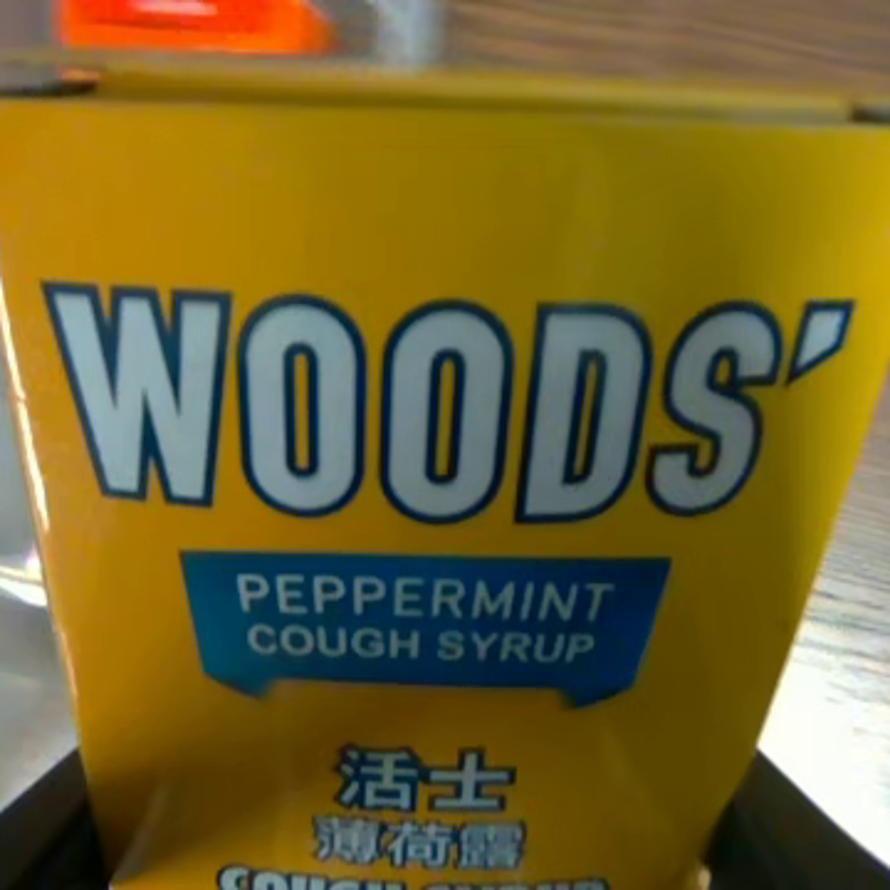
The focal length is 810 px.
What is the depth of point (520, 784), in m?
0.06
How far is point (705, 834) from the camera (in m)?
0.06
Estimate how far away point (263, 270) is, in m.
0.05
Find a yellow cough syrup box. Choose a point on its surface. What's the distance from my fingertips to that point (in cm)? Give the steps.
Where the fingertips would meet: pixel (369, 737), depth ≈ 9.5 cm
Yellow cough syrup box: pixel (453, 325), depth ≈ 4.9 cm
Forward = object depth - fingertip depth = 4.9 - 9.5 = -4.6 cm
Right of the fingertips ≈ 0.5 cm
Down from the fingertips ≈ -4.2 cm
Straight-line distance = sqrt(forward^2 + right^2 + down^2) = sqrt((-4.6)^2 + 0.5^2 + (-4.2)^2) = 6.2 cm
